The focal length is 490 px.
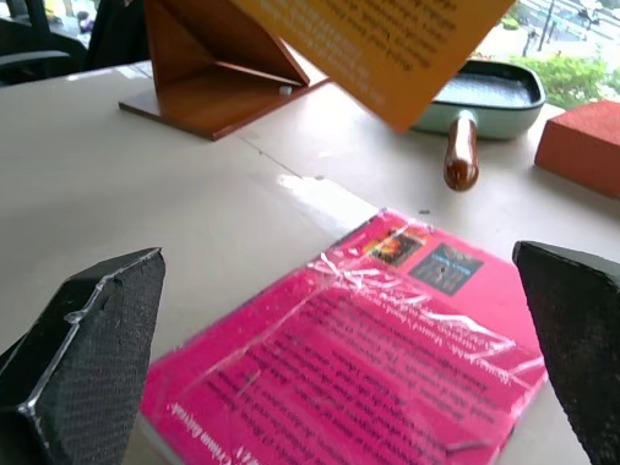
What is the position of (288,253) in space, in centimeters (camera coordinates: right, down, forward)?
(-1.7, 1.6, 37.3)

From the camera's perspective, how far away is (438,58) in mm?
258

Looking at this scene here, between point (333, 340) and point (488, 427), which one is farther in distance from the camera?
point (333, 340)

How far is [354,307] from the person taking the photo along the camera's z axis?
0.976 ft

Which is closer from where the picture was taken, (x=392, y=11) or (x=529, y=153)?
(x=392, y=11)

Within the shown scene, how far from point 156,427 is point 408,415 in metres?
0.120

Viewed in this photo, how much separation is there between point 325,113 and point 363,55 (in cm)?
31.9

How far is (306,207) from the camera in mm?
423

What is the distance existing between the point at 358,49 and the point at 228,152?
10.12 inches

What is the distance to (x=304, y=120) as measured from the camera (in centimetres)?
57.1

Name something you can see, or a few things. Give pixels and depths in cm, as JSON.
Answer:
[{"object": "wooden bookshelf", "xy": [222, 69], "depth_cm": 69.3}]

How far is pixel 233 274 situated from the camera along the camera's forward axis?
0.352 m

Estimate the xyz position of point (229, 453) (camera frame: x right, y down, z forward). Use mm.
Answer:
(-36, 99, 219)

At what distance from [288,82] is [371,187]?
0.269 metres

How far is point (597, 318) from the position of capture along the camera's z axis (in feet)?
0.251

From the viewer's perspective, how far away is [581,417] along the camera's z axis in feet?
0.260

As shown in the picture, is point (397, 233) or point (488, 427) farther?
point (397, 233)

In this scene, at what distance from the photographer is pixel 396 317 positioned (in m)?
0.291
